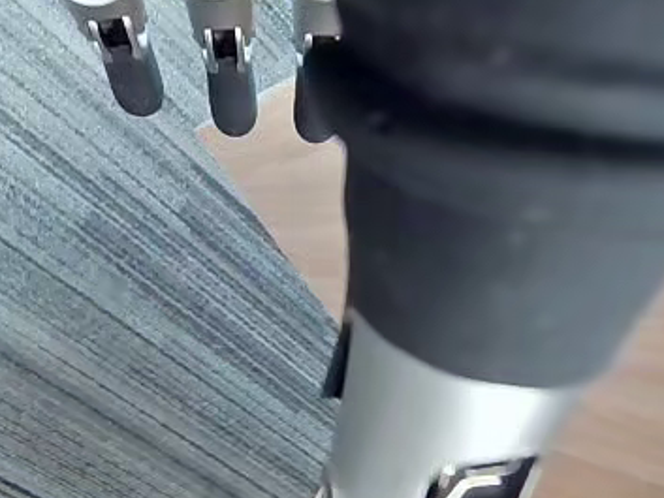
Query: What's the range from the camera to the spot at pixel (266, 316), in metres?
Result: 0.707 m
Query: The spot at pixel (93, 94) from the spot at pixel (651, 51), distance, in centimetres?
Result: 62.9 cm
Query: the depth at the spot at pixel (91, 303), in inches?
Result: 22.9 in
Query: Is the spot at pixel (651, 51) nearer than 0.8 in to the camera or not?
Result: No
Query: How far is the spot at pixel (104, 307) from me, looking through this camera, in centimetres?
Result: 58.9 cm
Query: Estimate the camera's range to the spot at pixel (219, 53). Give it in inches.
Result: 6.0 in
